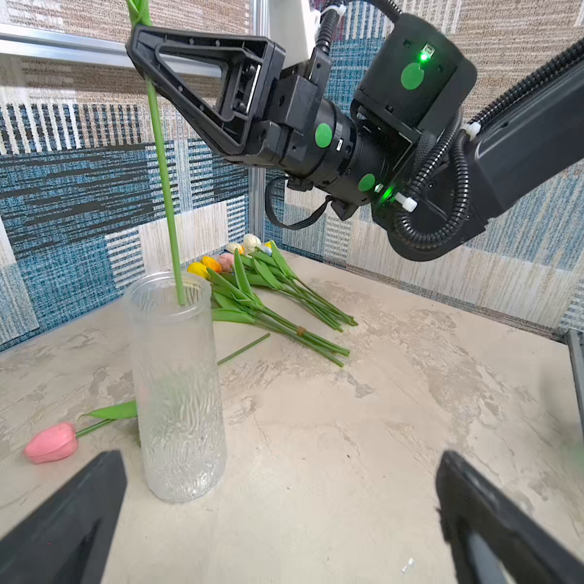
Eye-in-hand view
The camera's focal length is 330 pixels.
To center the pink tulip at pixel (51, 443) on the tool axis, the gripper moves 23.2 centimetres to the left and 20.6 centimetres down.
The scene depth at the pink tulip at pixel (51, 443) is 34.1 centimetres.
